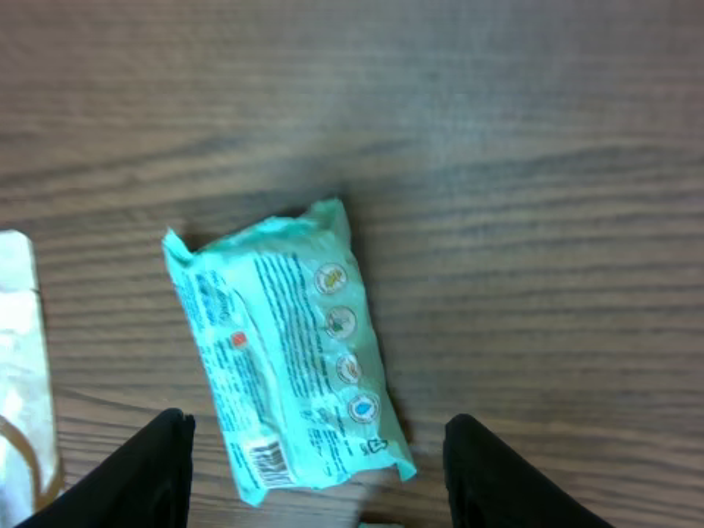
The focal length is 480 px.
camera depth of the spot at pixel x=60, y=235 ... 0.208 m
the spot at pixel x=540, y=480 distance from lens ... 0.066 m
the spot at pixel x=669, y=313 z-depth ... 0.202 m
